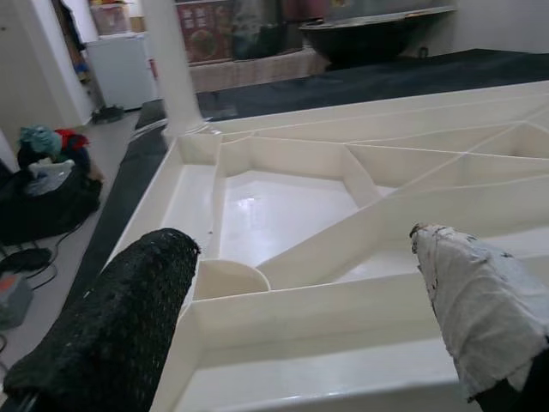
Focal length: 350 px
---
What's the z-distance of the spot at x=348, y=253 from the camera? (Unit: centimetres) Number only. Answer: 19.3
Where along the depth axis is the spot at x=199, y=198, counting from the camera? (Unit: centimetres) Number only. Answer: 30.1
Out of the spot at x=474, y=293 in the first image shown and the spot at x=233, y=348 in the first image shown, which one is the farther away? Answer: spot at x=233, y=348 in the first image shown
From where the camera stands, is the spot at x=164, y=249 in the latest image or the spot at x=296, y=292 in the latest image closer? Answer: spot at x=164, y=249 in the latest image
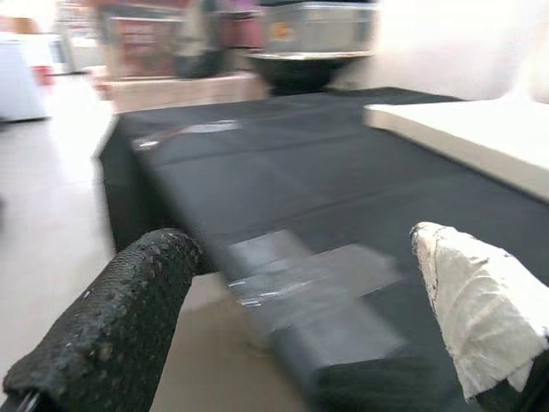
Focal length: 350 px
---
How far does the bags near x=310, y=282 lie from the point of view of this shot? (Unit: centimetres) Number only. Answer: 27.2
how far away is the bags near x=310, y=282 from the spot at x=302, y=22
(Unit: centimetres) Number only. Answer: 94.1
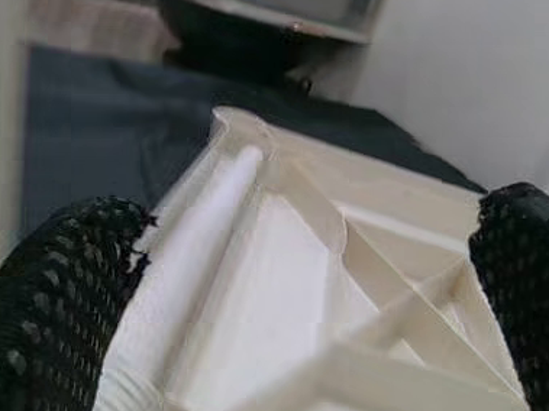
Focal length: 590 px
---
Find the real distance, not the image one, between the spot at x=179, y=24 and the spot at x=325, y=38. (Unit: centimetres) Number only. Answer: 24.7
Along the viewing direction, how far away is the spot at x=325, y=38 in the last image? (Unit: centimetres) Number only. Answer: 99.7
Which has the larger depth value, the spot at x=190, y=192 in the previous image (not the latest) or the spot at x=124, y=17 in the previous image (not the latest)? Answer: spot at x=124, y=17 in the previous image (not the latest)
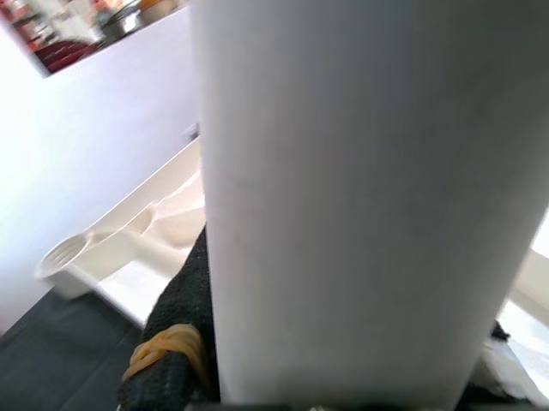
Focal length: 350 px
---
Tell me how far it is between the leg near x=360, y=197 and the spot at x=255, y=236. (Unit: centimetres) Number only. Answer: 1.8
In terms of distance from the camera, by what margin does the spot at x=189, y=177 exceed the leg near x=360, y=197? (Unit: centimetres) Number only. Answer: 30.5
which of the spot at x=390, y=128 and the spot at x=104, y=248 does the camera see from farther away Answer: spot at x=104, y=248
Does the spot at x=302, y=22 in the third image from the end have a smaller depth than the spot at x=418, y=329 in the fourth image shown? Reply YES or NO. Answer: NO.
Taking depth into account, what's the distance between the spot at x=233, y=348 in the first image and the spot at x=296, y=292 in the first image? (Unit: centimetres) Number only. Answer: 4.3
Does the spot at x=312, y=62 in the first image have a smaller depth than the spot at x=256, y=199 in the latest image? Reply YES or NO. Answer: NO.
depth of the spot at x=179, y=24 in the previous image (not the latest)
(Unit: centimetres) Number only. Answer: 97.3
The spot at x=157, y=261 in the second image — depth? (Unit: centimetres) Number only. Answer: 7.9
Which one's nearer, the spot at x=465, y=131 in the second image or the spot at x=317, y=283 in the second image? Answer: spot at x=317, y=283 in the second image
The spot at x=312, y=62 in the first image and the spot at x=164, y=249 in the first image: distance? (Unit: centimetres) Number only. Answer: 121.9
